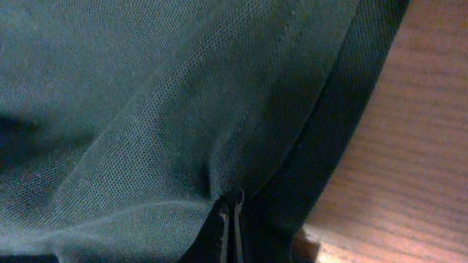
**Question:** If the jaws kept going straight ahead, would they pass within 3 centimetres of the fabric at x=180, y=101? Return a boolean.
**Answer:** False

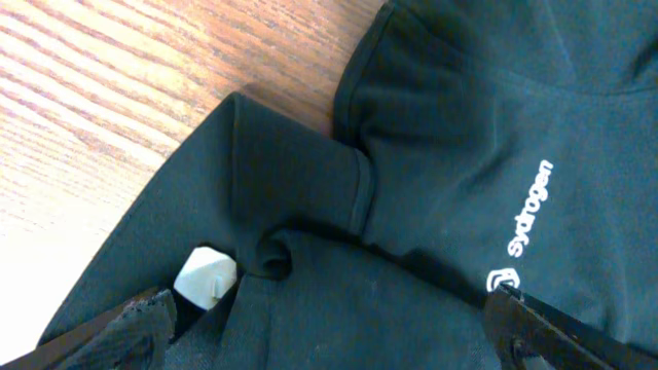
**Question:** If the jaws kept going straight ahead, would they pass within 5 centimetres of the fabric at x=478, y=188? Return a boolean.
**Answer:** False

